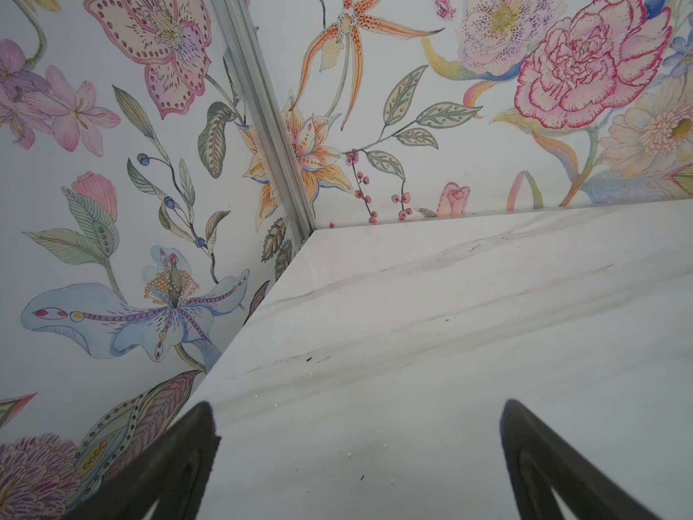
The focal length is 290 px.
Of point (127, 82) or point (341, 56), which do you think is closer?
point (127, 82)

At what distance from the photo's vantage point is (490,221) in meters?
0.407

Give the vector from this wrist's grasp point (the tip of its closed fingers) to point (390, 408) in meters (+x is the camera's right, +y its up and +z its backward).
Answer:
(0.031, -0.059, -0.133)

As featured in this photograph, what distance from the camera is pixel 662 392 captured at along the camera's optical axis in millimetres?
185

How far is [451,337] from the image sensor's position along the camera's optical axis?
0.265 m

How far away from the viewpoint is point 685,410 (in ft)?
0.573

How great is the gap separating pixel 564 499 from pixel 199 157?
1.423 ft

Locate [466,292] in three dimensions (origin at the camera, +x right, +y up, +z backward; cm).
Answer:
(12.9, -3.2, -30.6)

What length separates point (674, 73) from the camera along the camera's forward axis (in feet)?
1.065

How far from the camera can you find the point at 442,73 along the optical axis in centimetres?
39.8

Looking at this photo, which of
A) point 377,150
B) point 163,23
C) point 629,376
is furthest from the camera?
point 377,150

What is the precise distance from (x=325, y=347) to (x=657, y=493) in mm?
240

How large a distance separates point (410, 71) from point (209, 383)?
446 millimetres

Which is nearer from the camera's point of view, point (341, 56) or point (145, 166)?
point (145, 166)

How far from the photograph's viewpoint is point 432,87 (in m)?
0.410

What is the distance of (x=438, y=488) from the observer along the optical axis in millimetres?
179

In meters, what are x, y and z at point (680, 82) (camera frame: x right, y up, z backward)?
(0.402, 0.198, -0.326)

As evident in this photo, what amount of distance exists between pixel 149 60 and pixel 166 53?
26 mm

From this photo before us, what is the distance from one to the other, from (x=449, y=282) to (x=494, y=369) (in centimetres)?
11.4

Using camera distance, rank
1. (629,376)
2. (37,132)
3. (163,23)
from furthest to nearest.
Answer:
(163,23), (37,132), (629,376)

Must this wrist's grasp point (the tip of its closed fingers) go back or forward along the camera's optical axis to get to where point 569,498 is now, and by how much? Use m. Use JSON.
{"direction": "back", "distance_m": 0.031}

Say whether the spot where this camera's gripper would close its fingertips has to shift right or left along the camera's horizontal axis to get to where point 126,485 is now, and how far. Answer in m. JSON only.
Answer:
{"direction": "left", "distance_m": 0.051}

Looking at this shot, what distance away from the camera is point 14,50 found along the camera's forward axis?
0.230 metres

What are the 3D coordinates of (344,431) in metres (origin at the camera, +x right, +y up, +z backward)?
(-0.001, -0.121, -0.223)

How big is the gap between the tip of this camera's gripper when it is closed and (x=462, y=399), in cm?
15.7

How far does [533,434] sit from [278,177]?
51.3cm

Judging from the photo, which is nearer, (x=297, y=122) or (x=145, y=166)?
(x=145, y=166)
